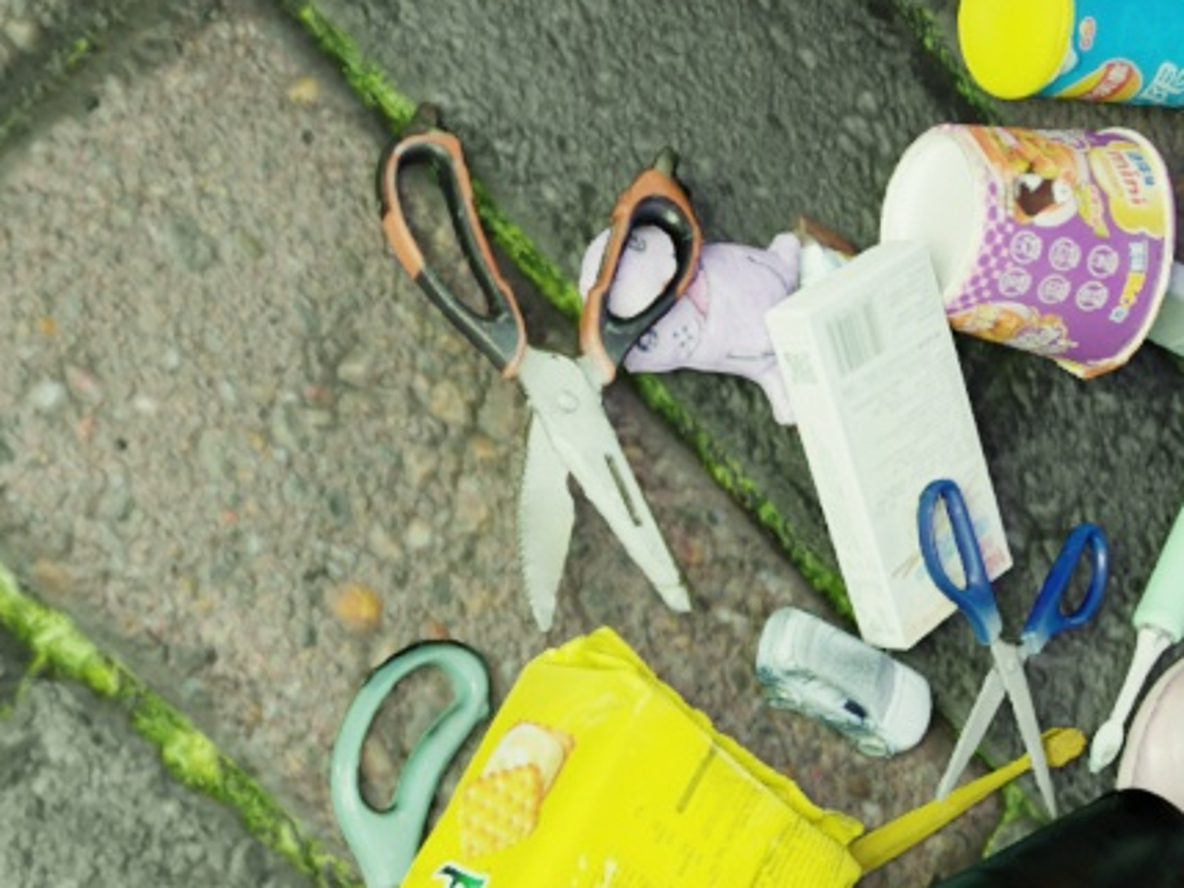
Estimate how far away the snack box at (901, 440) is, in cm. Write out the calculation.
Opposite edges: (842, 265), (943, 621)
True span: about 16.0 cm
Apparent span = sqrt((943 - 842)^2 + (621 - 265)^2) = 370 px
Focal length: about 2530 px
Depth = focal length * true span / apparent span = 2530 * 16.0 / 370 = 109.4 cm
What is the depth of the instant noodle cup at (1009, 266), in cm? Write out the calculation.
Opposite edges: (879, 235), (1174, 235)
True span: about 13.2 cm
Apparent span = 1174 - 879 = 295 px
Depth = focal length * true span / apparent span = 2530 * 13.2 / 295 = 113.2 cm
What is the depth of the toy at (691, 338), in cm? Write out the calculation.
Opposite edges: (580, 270), (802, 270)
True span: about 9.1 cm
Apparent span = 802 - 580 = 222 px
Depth = focal length * true span / apparent span = 2530 * 9.1 / 222 = 103.7 cm
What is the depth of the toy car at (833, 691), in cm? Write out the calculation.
Opposite edges: (757, 638), (927, 729)
True span: about 8.3 cm
Apparent span = sqrt((927 - 757)^2 + (729 - 638)^2) = 193 px
Depth = focal length * true span / apparent span = 2530 * 8.3 / 193 = 108.8 cm
